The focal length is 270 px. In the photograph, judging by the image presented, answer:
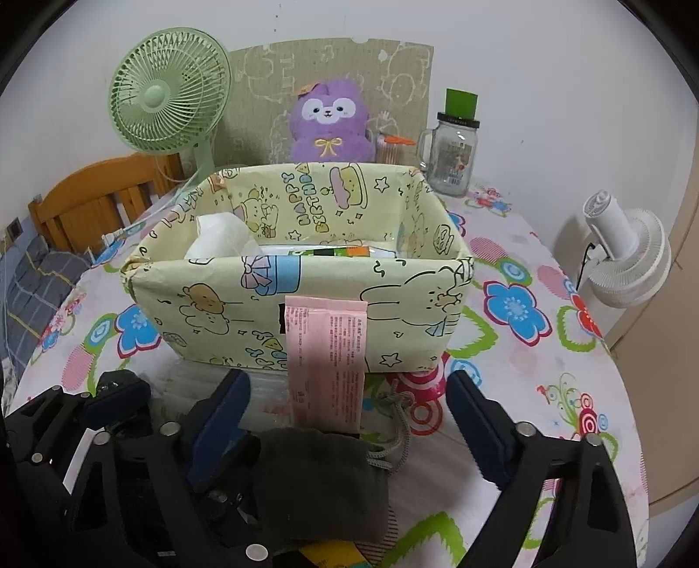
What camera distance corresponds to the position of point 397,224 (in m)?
0.251

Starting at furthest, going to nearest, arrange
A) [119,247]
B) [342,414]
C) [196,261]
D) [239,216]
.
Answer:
[119,247], [239,216], [342,414], [196,261]

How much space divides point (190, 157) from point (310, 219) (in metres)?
0.494

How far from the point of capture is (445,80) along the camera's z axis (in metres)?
0.367

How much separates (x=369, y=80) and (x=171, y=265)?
0.502m

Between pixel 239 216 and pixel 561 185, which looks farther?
pixel 561 185

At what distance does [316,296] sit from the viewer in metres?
0.123

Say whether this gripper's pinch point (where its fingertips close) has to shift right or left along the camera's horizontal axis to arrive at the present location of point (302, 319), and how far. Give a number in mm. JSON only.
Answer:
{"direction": "left", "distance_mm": 22}

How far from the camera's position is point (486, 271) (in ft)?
0.879

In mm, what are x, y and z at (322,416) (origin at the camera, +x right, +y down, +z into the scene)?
(-13, 62, 133)

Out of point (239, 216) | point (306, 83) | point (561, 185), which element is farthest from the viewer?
point (561, 185)

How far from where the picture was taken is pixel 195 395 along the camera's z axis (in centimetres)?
16.5

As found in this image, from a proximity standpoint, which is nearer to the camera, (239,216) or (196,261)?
(196,261)

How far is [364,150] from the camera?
39.5cm

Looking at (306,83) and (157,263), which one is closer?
(157,263)

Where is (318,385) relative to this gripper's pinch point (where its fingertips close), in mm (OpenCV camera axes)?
(-16, 7, 1)

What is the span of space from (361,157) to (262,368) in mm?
364

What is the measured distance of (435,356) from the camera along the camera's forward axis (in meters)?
0.161

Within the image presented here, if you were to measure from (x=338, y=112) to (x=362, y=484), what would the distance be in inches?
18.57

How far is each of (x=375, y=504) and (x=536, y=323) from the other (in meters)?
0.218

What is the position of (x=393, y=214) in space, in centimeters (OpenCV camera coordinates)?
(4.4, -8.1, 24.6)

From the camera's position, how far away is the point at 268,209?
0.244 meters

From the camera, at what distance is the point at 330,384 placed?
130 millimetres

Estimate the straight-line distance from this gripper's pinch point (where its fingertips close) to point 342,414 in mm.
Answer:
25

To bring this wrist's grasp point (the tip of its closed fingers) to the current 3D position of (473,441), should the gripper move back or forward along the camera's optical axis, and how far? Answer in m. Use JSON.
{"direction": "back", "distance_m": 0.053}

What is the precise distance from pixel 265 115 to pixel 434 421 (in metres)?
0.582

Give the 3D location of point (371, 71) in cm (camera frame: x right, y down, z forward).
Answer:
(4.6, -43.1, 37.2)
